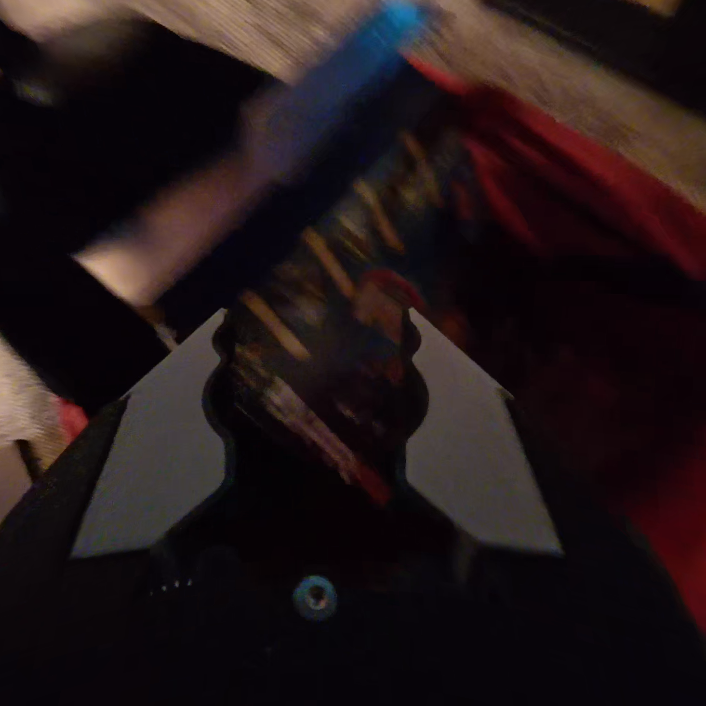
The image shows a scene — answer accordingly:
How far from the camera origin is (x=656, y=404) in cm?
26.2

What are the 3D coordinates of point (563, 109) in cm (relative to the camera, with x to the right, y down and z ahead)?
(27.0, -31.7, 53.2)

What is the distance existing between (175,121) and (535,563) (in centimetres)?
25.0

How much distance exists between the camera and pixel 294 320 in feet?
0.73

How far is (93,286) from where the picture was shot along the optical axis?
21.6 cm

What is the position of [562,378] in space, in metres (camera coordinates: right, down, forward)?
(0.149, 0.018, 0.296)

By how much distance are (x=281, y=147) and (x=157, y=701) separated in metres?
0.23

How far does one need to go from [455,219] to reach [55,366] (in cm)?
27.2

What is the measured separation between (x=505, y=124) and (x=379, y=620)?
0.867ft

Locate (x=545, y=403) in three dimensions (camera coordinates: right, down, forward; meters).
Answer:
(0.139, 0.037, 0.299)

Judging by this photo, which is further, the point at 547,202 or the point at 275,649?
the point at 547,202

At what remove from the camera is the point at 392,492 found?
27.0cm

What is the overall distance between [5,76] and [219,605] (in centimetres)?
26.5

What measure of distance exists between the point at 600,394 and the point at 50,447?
0.73 metres

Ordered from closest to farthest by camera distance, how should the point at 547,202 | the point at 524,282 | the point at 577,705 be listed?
the point at 577,705 → the point at 547,202 → the point at 524,282

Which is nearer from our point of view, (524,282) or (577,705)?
(577,705)

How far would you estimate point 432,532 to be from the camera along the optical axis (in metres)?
0.07

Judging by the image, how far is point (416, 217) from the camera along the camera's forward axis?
0.25 metres

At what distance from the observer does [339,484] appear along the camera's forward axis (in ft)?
0.84

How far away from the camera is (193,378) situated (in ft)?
0.31

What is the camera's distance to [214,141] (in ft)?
0.70

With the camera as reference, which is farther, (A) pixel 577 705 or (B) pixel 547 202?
(B) pixel 547 202

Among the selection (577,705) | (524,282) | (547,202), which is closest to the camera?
(577,705)
